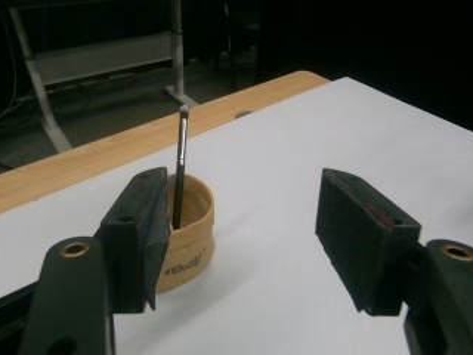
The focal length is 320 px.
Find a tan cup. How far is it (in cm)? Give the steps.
Location: (192, 243)
Opposite edges: (181, 284), (206, 185)
Size in pixels = √((206 - 181)² + (284 - 185)²) = 102 px
Physical size ≈ 9.0 cm
Depth = focal length × physical size / size in pixels = 320 × 9.0 / 102 = 28.2 cm
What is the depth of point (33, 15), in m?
1.359
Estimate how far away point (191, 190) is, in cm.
29.3
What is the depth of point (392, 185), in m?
0.409
